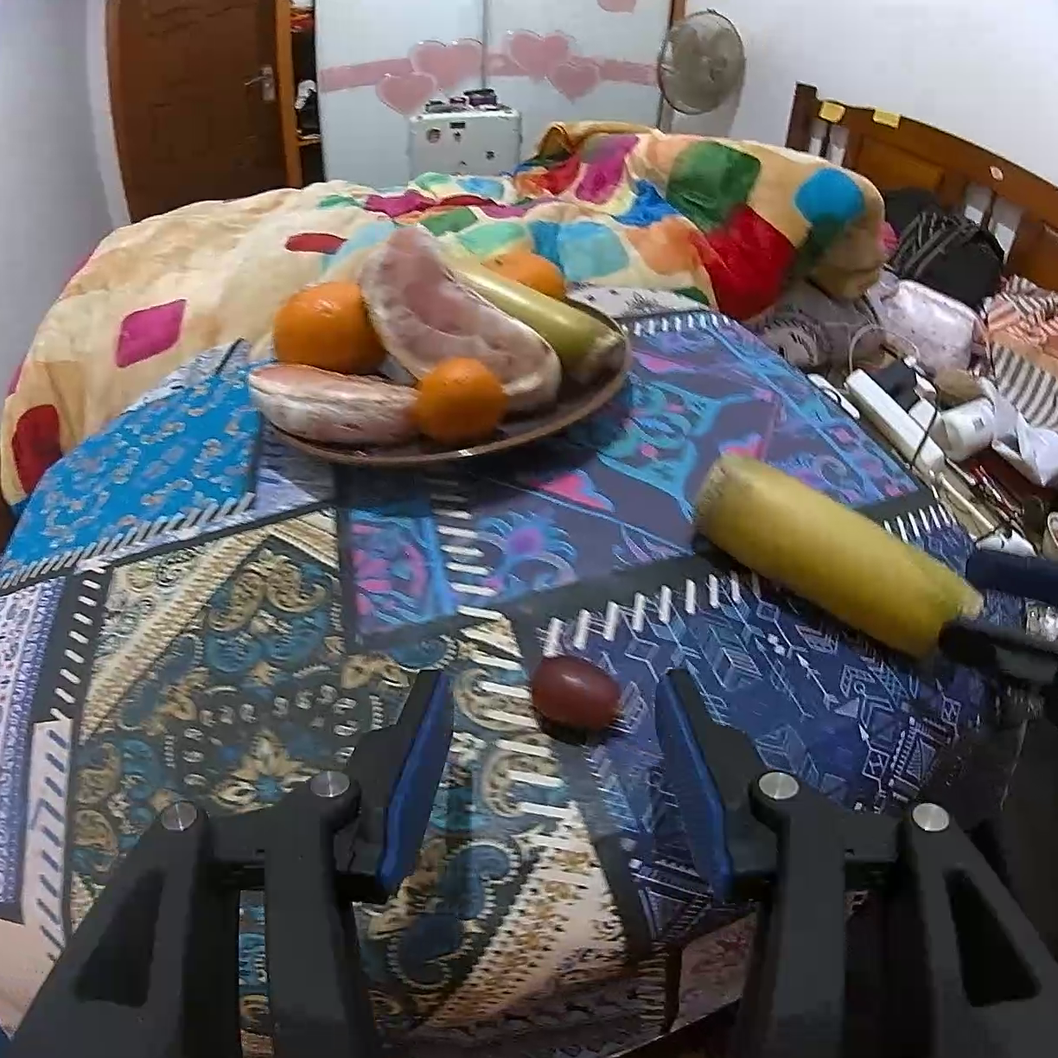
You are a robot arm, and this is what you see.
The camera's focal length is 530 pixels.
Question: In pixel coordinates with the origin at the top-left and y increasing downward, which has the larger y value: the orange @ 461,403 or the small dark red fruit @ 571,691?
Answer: The small dark red fruit

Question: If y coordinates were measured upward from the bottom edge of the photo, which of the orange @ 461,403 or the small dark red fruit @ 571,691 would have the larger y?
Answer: The orange

